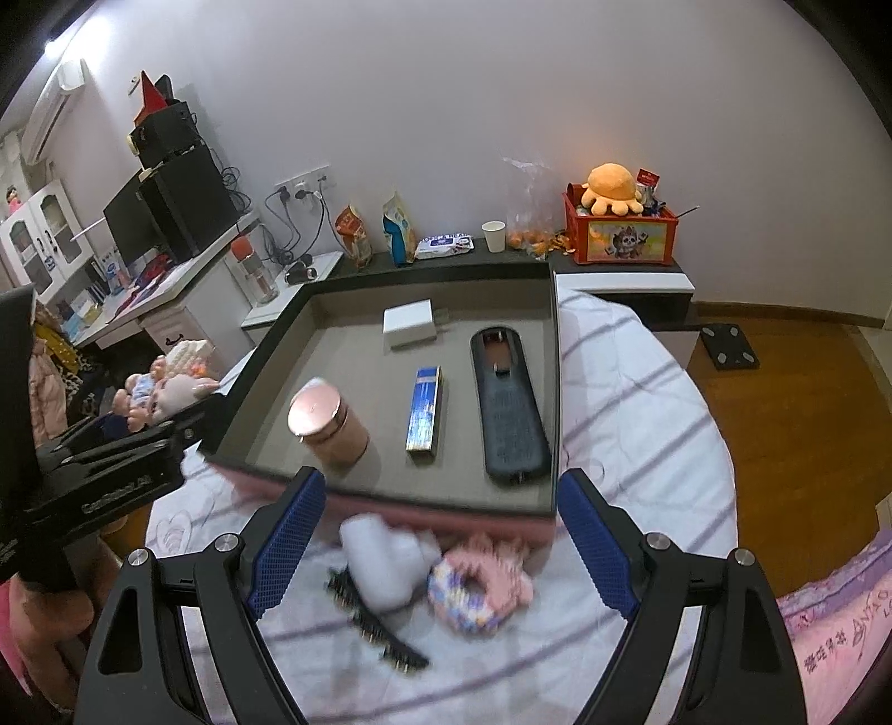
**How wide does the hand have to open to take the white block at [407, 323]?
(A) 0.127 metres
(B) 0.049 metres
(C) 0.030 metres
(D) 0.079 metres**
(B) 0.049 metres

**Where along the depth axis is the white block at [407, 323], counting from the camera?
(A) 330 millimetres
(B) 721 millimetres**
(A) 330 millimetres

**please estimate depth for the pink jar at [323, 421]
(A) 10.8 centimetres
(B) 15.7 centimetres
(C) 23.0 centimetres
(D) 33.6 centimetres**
(C) 23.0 centimetres

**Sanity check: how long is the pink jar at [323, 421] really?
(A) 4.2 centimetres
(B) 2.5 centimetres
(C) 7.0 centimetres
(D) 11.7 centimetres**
(C) 7.0 centimetres

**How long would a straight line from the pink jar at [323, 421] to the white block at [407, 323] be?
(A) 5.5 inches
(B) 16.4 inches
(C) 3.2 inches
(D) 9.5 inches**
(A) 5.5 inches

